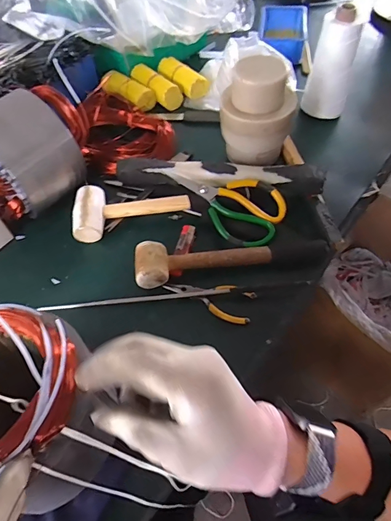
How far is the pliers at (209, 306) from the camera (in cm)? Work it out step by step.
Opposite edges: (162, 287), (249, 322)
Actual span across the line of sight ≈ 12.3 cm
Span in the image = sqrt((249 - 162)^2 + (322 - 287)^2) = 94 px
Focal length ≈ 380 px
Distance = focal length * actual span / span in the image = 380 * 12.3 / 94 = 49.7 cm
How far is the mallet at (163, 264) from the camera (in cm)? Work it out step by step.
Opposite edges: (134, 261), (271, 261)
Actual span across the line of sight ≈ 18.5 cm
Span in the image = 271 - 134 = 137 px
Distance = focal length * actual span / span in the image = 380 * 18.5 / 137 = 51.3 cm
